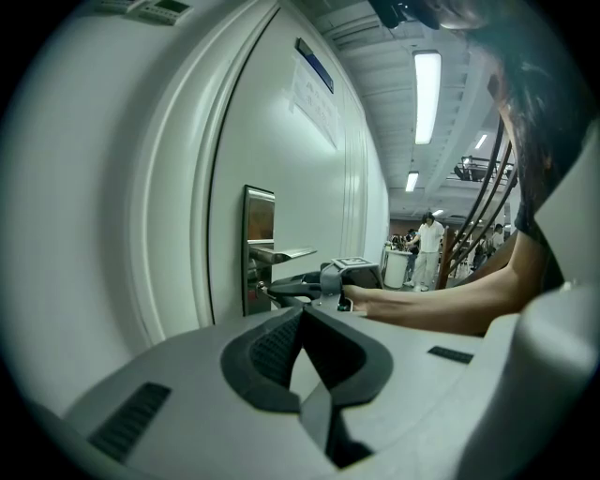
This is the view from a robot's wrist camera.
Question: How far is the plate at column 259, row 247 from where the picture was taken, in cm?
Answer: From where the picture was taken, the plate at column 259, row 247 is about 26.4 centimetres away.

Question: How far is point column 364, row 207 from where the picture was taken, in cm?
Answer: From where the picture was taken, point column 364, row 207 is about 92.0 centimetres away.

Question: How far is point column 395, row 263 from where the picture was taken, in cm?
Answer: From where the picture was taken, point column 395, row 263 is about 254.7 centimetres away.

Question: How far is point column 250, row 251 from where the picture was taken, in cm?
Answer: From where the picture was taken, point column 250, row 251 is about 25.0 centimetres away.

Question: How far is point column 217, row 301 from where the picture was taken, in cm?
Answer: From where the picture was taken, point column 217, row 301 is about 21.3 centimetres away.

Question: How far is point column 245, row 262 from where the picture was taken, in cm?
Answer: From where the picture was taken, point column 245, row 262 is about 24.6 centimetres away.

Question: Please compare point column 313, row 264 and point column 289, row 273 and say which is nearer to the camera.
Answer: Between point column 313, row 264 and point column 289, row 273, the lens is nearest to point column 289, row 273.

